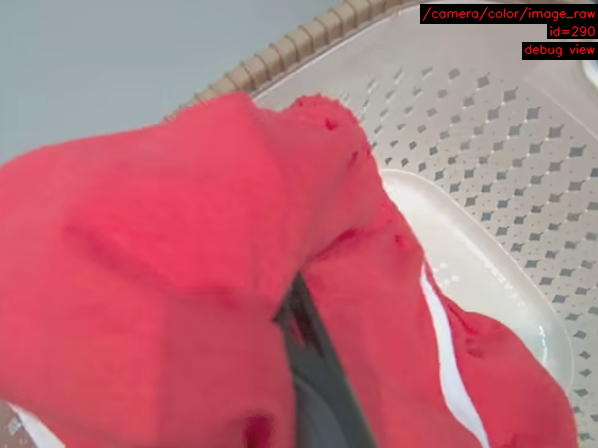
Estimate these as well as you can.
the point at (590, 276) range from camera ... 29 cm
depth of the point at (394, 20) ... 21 cm
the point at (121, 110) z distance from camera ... 36 cm
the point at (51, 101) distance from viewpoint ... 36 cm
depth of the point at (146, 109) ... 36 cm
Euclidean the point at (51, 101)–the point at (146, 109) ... 7 cm
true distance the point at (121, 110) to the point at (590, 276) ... 30 cm
